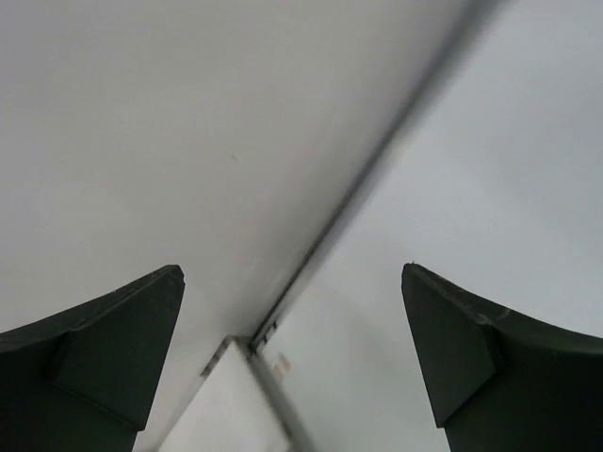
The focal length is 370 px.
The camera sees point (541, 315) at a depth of 33.7 centimetres.
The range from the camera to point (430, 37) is 52.8 centimetres.
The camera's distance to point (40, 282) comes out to 40.1 centimetres.
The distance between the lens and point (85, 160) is 36.3 centimetres.
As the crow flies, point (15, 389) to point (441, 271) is 40.3 centimetres.
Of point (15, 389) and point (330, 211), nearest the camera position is point (15, 389).
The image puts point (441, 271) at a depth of 41.2 centimetres.
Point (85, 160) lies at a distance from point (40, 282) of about 15.0 centimetres.
